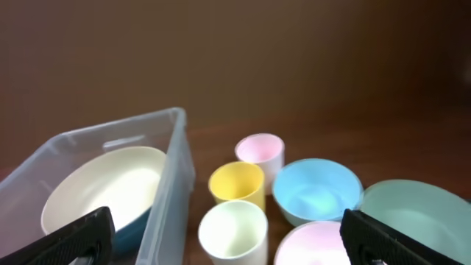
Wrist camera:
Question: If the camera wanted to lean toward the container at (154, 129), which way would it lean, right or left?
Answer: left

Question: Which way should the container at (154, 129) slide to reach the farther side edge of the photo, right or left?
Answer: right

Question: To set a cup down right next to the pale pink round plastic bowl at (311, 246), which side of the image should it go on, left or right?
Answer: right

